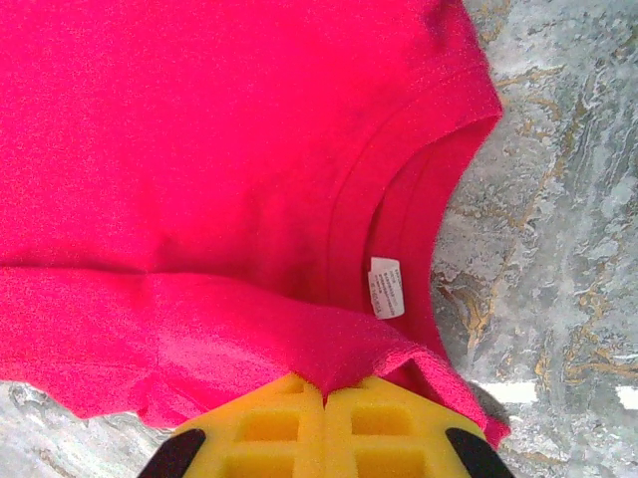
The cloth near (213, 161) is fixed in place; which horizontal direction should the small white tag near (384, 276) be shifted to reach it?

left

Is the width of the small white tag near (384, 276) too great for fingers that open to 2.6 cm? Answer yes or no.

no

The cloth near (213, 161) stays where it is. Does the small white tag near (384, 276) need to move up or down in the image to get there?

up

